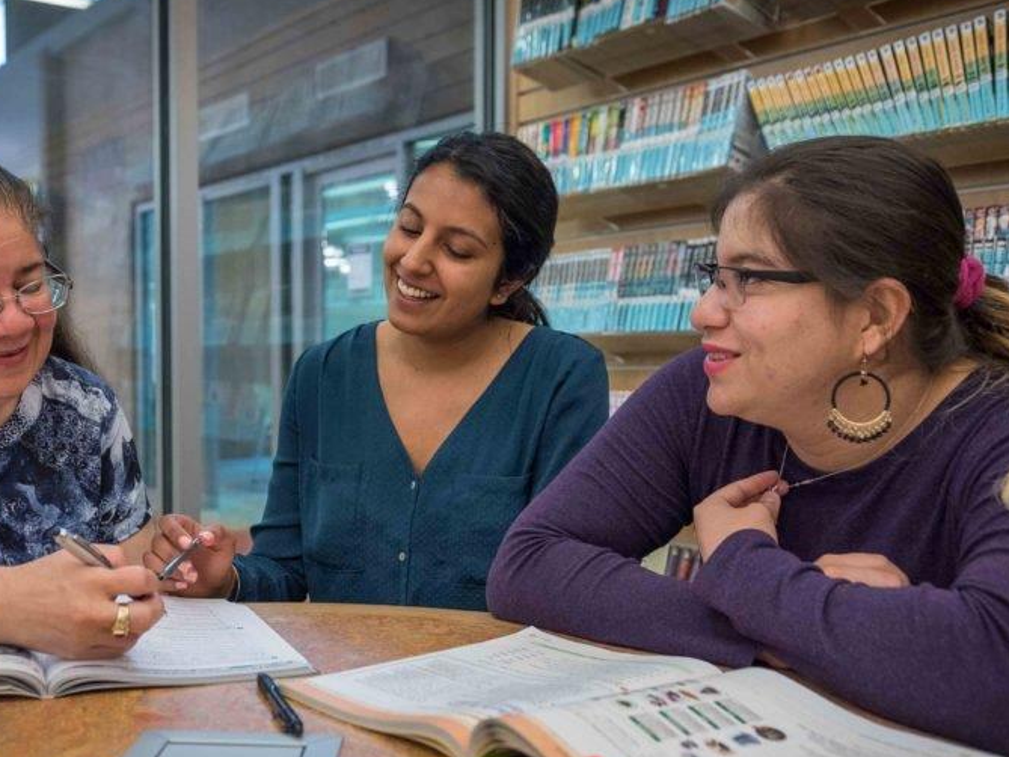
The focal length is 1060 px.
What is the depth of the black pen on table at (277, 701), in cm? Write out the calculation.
Opposite edges: (260, 673), (299, 737)
Physical size ≈ 6.4 cm
Size in pixels = √((299 − 260)² + (737 − 673)²) = 75 px
Depth = focal length × physical size ÷ size in pixels = 1060 × 6.4 ÷ 75 = 90.5 cm
